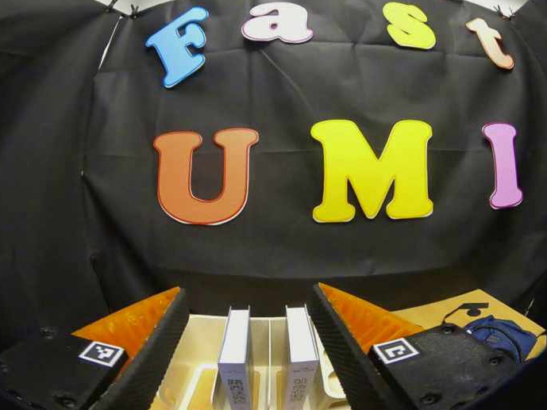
What's the range from the camera to point (87, 82), in mm? Digits only. Answer: 542
Estimate how far point (297, 55) lies from point (108, 169) in the physical scene. Use mm. Digits only. Answer: 626
Point (370, 21) — depth, in mm? Digits only. Answer: 532
What distance is point (108, 169) from the camera at, in mm? Digits only. Answer: 575
What distance is there between point (400, 48) and point (441, 128), in mm? Digits only. Answer: 293
In this picture, how far from the camera is point (441, 128), in mm? Digits only. Answer: 505
Roughly how far is point (310, 109) from point (370, 21) in the actual scene, in mm? Digits only. Answer: 439
